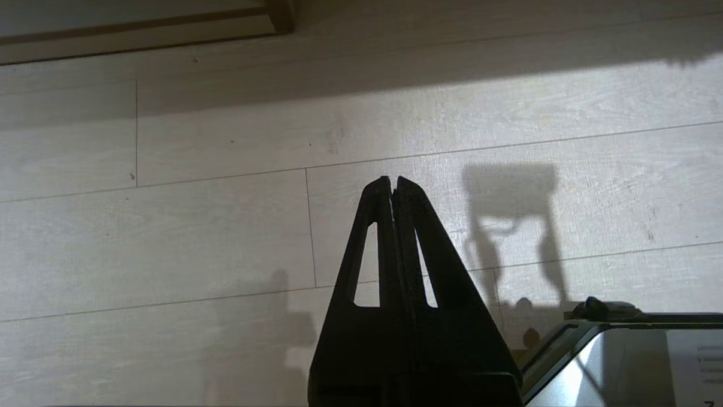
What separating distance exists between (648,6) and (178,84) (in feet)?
2.750

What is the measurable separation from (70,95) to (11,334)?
1.340 ft

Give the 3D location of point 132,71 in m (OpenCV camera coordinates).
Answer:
(-0.407, -0.234, 0.686)

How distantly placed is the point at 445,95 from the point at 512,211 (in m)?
0.225

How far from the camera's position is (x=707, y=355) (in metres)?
0.361

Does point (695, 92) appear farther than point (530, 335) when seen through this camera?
Yes

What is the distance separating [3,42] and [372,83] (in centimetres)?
60.6

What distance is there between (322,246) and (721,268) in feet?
2.071

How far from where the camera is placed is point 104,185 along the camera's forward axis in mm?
652

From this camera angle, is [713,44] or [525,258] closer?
[525,258]

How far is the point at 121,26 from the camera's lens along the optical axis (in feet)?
2.040

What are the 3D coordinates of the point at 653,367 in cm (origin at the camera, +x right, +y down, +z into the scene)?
(27.2, 15.3, 36.0)

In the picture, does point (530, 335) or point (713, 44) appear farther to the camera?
point (713, 44)

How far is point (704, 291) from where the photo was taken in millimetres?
608

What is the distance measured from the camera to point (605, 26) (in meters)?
0.682

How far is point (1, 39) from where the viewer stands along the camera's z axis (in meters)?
0.621

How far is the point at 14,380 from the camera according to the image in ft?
1.968

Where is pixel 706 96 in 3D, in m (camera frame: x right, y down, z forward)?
(0.583, -0.181, 0.658)

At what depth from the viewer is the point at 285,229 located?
2.083 ft

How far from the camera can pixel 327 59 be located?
2.243ft

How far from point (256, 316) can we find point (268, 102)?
35.8 centimetres
